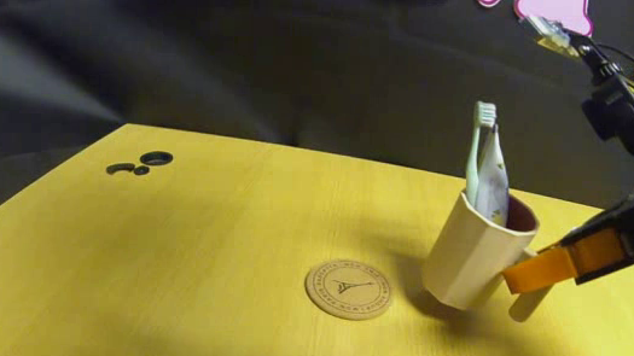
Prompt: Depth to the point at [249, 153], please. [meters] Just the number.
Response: 0.633

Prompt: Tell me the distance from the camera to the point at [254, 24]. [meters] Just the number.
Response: 0.545

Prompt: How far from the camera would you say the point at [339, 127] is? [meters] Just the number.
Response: 0.643

